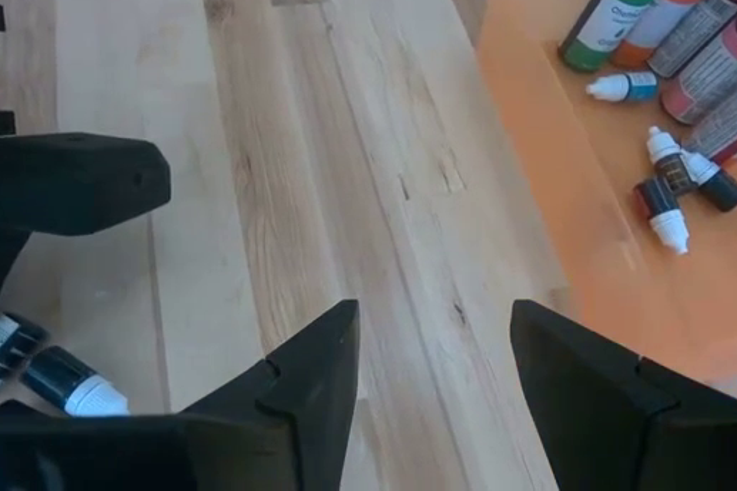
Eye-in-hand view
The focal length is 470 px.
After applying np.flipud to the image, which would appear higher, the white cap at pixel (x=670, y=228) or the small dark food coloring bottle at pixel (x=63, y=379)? The small dark food coloring bottle
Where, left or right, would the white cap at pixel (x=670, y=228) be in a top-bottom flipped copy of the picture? Right
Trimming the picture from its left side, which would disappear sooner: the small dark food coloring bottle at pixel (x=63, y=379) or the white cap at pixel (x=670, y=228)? The small dark food coloring bottle
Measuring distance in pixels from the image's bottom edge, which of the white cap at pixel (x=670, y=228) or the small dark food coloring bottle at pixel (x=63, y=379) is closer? The small dark food coloring bottle
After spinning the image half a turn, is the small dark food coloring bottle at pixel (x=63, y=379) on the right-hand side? Yes
